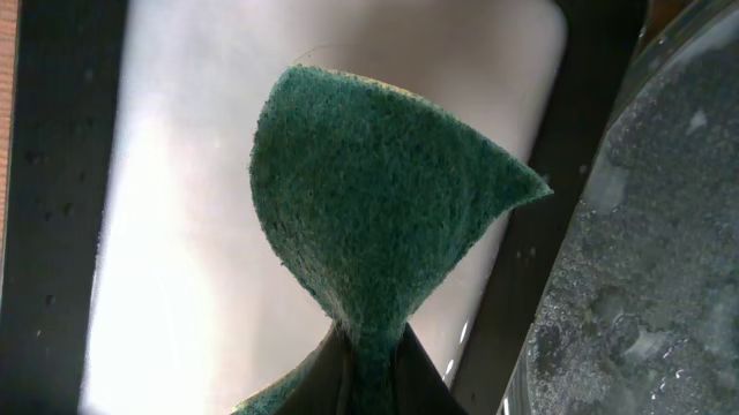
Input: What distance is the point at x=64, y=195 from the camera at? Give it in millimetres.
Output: 157
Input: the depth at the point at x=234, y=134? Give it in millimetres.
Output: 158
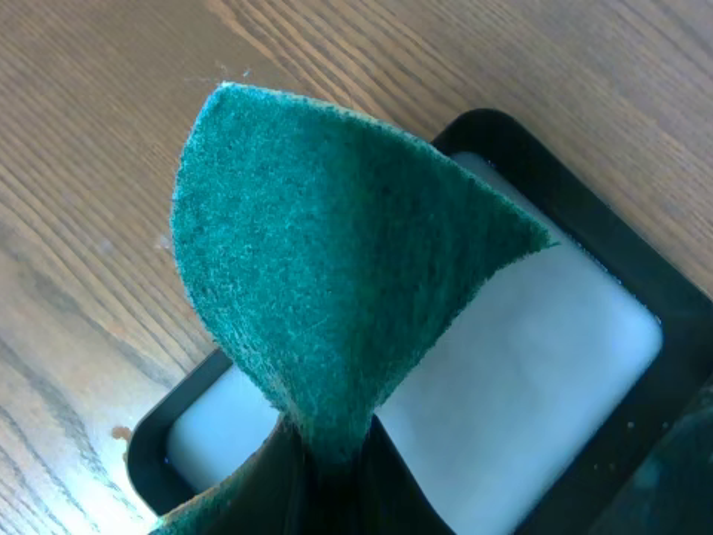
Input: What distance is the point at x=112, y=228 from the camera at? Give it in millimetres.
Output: 270
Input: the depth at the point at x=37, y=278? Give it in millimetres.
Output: 260
